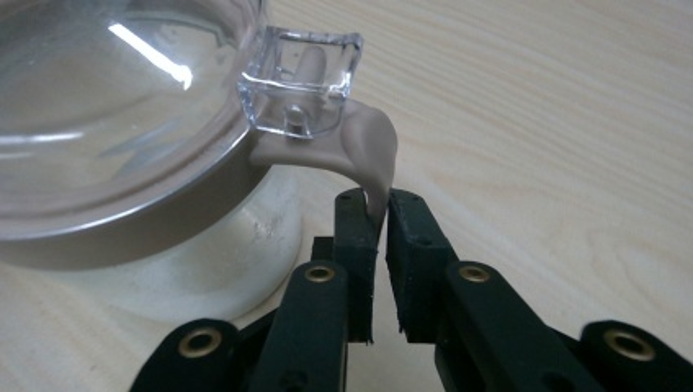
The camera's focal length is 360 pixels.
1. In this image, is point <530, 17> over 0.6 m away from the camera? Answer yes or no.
no
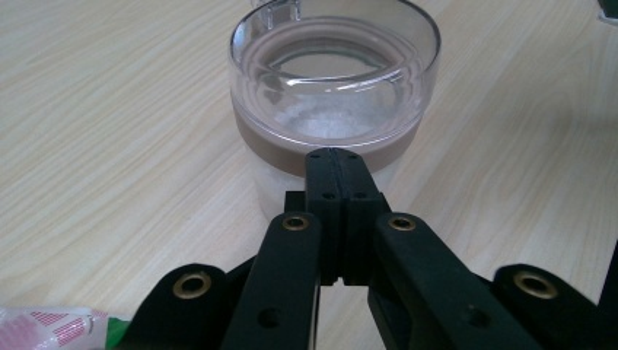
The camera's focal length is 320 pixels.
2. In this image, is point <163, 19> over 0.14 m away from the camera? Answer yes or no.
yes
